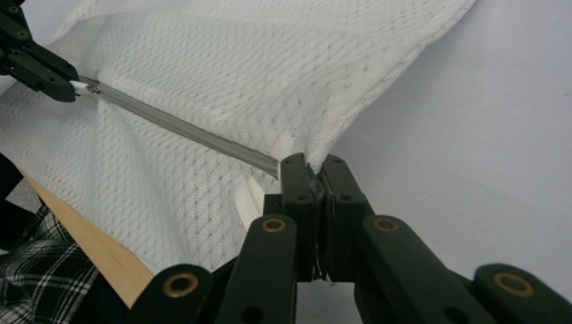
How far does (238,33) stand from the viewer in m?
0.222

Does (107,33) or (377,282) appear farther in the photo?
(107,33)

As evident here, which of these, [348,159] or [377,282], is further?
[348,159]

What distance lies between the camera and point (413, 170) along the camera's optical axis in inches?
5.90

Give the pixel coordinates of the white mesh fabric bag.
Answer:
(270, 74)

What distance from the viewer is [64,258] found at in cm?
28.6

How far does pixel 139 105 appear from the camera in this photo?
224 millimetres

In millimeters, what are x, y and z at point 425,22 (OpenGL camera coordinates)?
(81, 81, -169)

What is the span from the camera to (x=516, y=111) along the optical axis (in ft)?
0.467

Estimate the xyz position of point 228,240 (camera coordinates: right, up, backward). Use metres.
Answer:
(-0.030, -0.042, -0.154)

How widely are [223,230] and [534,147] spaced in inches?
6.19

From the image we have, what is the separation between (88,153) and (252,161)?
160mm

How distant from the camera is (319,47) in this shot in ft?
0.588

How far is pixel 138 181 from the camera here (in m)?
0.201

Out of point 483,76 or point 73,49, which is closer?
point 483,76

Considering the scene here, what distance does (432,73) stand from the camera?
0.165 meters

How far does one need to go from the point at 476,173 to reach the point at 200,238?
5.76 inches

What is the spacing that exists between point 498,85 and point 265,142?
0.409 ft
